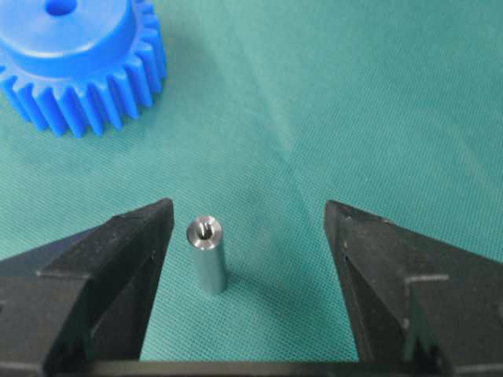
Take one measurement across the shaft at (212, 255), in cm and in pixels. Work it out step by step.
Real size ~ 1.1 cm
Edge pixels: (194, 257), (224, 254)
Size in the image = sqrt((224 - 194)**2 + (257 - 254)**2) = 30 px
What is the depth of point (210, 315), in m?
0.201
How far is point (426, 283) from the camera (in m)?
0.094
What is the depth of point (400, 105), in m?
0.253
